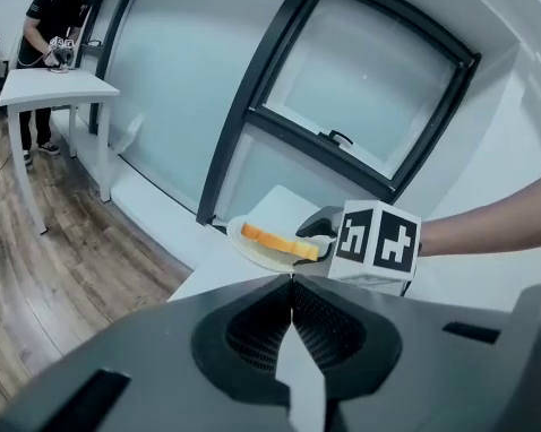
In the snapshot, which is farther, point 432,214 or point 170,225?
point 170,225

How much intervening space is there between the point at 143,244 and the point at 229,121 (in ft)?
2.98

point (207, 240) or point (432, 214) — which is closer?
point (432, 214)

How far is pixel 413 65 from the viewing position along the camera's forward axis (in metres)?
0.44

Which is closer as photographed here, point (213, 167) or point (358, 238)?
point (358, 238)

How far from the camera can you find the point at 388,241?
129 mm

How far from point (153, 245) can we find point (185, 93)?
980 millimetres

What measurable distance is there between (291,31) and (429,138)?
816 mm

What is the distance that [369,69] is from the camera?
1.727 feet

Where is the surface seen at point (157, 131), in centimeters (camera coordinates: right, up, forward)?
(-84.4, 58.6, 105.2)

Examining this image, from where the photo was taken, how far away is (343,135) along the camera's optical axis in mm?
712

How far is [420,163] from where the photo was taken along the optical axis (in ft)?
1.93

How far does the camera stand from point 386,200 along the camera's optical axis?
0.75 metres

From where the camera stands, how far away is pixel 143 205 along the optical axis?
108.2 centimetres

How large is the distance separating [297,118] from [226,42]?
60.8cm

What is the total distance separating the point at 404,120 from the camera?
0.59 m

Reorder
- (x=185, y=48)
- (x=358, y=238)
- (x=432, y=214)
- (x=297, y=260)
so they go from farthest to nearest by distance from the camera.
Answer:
(x=185, y=48), (x=432, y=214), (x=297, y=260), (x=358, y=238)

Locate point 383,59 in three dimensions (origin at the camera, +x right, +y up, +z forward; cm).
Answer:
(50.5, 70.4, 47.8)

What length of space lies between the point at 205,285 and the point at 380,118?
0.91 m

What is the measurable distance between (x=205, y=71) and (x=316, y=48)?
25.16 inches

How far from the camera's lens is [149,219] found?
1.04m

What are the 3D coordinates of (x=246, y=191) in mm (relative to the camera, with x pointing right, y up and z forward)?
(-153, 150, 1057)

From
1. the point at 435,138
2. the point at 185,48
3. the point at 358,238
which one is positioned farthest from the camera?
the point at 185,48
